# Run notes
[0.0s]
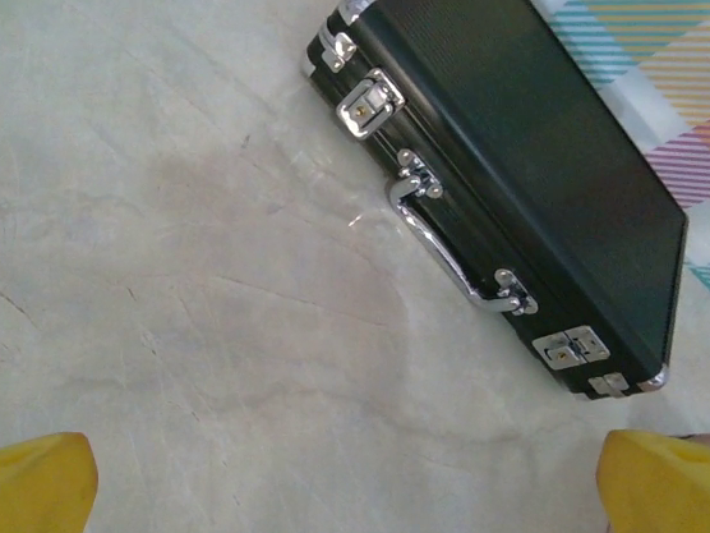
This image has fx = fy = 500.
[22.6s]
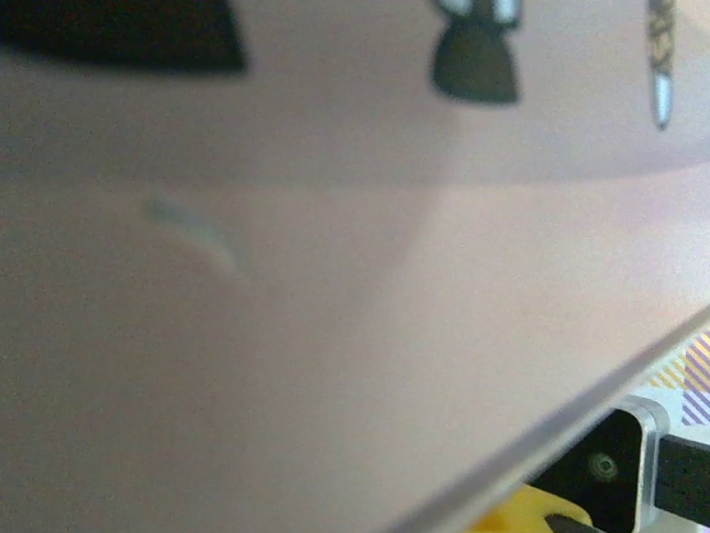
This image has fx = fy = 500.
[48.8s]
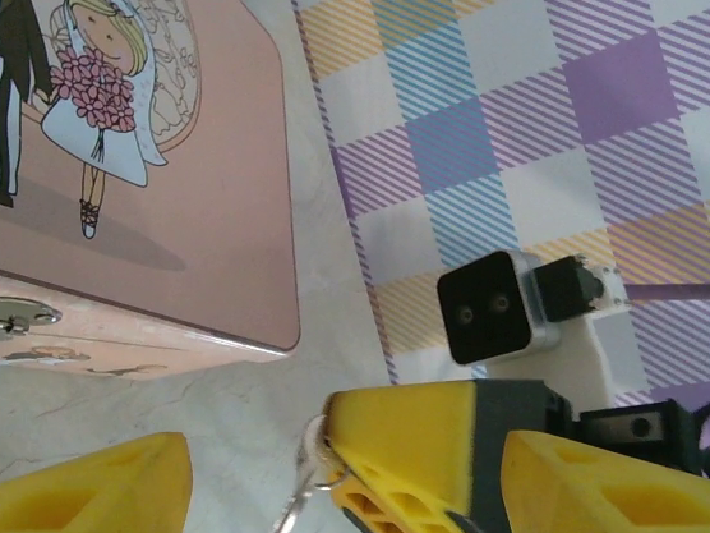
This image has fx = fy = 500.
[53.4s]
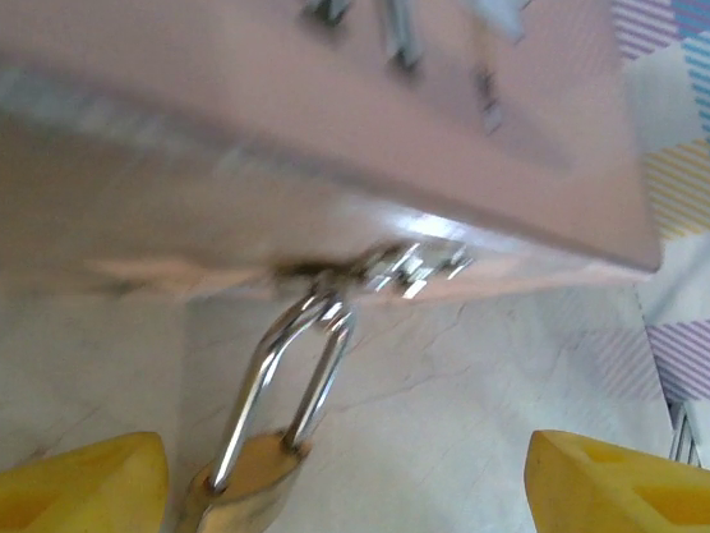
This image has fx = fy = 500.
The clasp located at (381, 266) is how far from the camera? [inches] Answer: 2.9 inches.
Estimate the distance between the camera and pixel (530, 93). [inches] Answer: 3.8 inches.
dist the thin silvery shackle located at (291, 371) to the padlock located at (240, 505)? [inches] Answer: 2.0 inches.
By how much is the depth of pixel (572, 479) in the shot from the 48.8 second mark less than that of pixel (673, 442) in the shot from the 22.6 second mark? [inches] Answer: 3.2 inches.
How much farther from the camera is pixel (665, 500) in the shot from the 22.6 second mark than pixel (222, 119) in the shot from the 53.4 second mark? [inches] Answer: 4.4 inches.
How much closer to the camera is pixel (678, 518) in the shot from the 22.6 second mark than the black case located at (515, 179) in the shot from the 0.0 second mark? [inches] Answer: 5.3 inches.
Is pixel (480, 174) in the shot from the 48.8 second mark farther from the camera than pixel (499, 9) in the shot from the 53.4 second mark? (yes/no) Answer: Yes.
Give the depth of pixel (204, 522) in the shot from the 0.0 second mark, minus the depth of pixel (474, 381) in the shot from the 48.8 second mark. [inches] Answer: 2.4 inches.
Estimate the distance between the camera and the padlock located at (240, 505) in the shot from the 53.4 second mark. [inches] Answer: 4.1 inches.
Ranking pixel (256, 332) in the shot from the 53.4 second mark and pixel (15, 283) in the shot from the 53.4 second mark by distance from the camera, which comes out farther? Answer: Pixel (256, 332) in the shot from the 53.4 second mark.
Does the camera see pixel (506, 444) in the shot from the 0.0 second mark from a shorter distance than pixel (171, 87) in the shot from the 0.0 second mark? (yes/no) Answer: No.
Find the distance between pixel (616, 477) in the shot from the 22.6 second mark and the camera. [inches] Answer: 6.2 inches.
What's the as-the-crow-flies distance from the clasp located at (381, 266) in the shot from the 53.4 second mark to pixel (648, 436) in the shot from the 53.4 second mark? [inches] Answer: 17.4 inches.
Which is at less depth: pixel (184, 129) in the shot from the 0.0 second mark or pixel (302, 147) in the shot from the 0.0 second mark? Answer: Pixel (184, 129) in the shot from the 0.0 second mark.
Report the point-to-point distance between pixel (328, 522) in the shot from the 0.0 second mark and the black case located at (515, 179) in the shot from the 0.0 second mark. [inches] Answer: 8.1 inches.
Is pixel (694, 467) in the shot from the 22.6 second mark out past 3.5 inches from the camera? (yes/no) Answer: Yes.
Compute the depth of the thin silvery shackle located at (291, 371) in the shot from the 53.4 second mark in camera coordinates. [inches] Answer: 5.9 inches.
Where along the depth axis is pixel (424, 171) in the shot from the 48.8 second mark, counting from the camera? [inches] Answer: 23.1 inches.
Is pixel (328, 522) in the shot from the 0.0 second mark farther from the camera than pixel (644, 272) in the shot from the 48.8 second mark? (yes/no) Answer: No.
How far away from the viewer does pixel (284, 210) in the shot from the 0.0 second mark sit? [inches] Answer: 10.8 inches.
